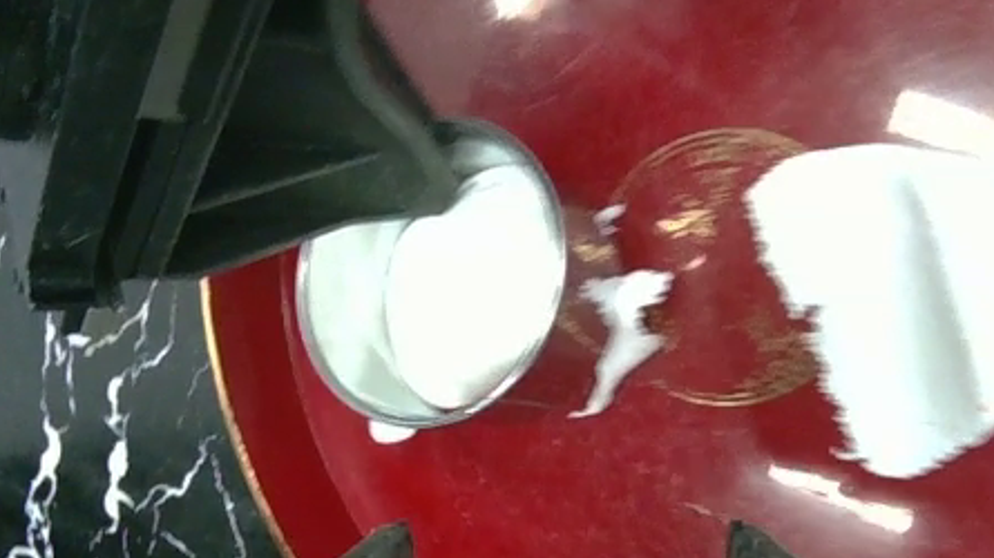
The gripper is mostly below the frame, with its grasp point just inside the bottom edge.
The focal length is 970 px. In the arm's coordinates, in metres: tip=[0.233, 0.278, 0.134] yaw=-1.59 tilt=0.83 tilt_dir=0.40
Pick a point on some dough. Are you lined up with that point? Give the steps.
Dough: at (916, 309)
Where the gripper would land if lowered vertically: (725, 432)
Gap right in the image ≈ 0.047 m
Gap up in the image ≈ 0.032 m
Image right, in the arm's axes = (cos(yaw), sin(yaw)) = (cos(-1.59), sin(-1.59)) = (-0.019, -1.000)
Image up, in the arm's axes = (-sin(yaw), cos(yaw)) = (1.000, -0.019)
Move = gap right * image right + gap up * image up = 0.047 * (-0.019, -1.000) + 0.032 * (1.000, -0.019) = (0.031, -0.048) m
New position = tip + move = (0.233, 0.278) + (0.031, -0.048) = (0.264, 0.230) m
Distance to move = sqrt(0.031^2 + (-0.048)^2) = 0.057 m
Lined up (within 0.02 m)? 0.057 >= 0.02, so no
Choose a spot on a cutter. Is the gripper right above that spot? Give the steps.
Cutter: at (436, 300)
Where the gripper would land if lowered vertically: (725, 432)
Gap right in the image ≈ -0.064 m
Gap up in the image ≈ 0.035 m
Image right, in the arm's axes = (cos(yaw), sin(yaw)) = (cos(-1.59), sin(-1.59)) = (-0.019, -1.000)
Image up, in the arm's axes = (-sin(yaw), cos(yaw)) = (1.000, -0.019)
Move = gap right * image right + gap up * image up = -0.064 * (-0.019, -1.000) + 0.035 * (1.000, -0.019) = (0.036, 0.063) m
New position = tip + move = (0.233, 0.278) + (0.036, 0.063) = (0.269, 0.341) m
Distance to move = sqrt(0.036^2 + 0.063^2) = 0.073 m
Lined up (within 0.02 m)? 0.073 >= 0.02, so no
